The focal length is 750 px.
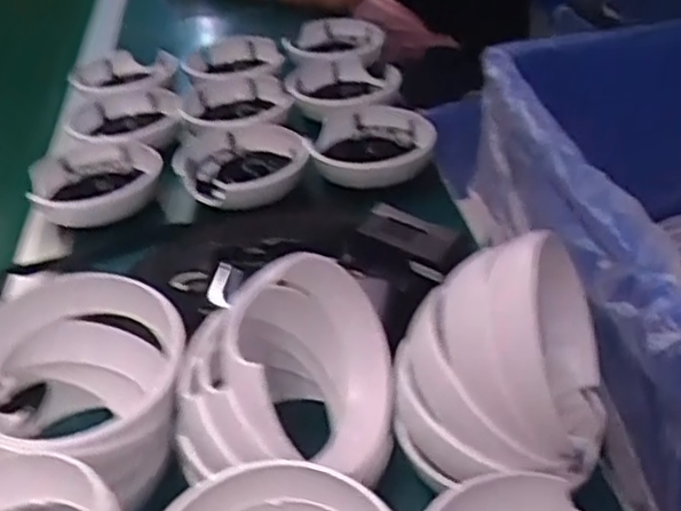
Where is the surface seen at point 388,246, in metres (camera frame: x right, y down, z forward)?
(0.033, -0.006, 0.510)

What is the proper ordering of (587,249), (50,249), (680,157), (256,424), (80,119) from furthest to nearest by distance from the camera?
(80,119) > (680,157) > (50,249) > (587,249) > (256,424)

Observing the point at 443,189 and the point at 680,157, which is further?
the point at 680,157

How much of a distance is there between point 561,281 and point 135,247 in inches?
15.36

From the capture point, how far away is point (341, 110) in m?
0.77

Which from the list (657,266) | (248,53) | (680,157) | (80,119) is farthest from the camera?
(248,53)

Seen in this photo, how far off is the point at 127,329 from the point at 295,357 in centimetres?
10.5

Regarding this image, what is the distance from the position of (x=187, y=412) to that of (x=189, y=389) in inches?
0.59

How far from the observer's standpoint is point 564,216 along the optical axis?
1.528 feet

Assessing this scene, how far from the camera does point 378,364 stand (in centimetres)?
42.2

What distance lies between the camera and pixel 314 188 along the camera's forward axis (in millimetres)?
684

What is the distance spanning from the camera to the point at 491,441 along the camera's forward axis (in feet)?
1.23

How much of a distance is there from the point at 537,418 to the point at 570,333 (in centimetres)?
6.9

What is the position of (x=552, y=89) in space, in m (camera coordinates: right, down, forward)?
(0.179, -0.141, 0.633)

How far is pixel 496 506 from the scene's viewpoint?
14.76 inches

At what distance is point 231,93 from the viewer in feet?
2.73

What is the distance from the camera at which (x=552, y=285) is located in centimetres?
39.9

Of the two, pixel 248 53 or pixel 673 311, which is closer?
pixel 673 311

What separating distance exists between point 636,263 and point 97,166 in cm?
51.8

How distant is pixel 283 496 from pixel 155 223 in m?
0.38

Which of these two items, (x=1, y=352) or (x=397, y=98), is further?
(x=397, y=98)

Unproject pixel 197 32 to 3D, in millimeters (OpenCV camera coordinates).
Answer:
(-257, -400, 1337)

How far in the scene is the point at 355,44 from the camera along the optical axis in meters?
0.97
